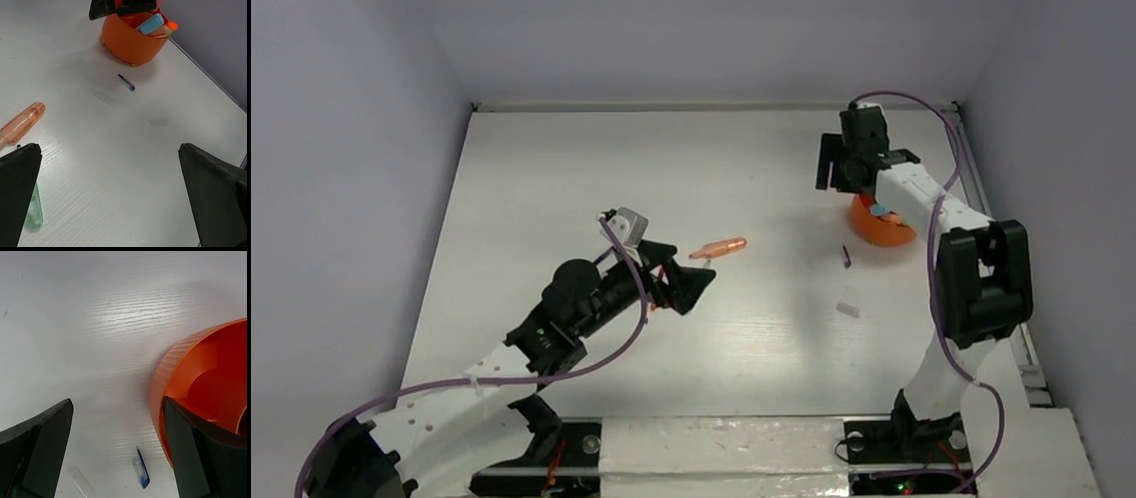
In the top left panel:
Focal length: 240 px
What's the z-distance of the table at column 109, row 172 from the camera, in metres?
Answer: 0.38m, roughly.
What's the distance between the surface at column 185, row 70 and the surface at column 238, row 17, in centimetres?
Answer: Somewhere around 20cm.
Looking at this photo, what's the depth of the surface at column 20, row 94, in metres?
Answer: Its depth is about 0.39m.
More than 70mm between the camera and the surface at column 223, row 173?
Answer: yes
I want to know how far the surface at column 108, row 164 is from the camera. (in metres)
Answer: Maybe 0.39m.
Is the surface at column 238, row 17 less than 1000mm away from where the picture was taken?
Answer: yes
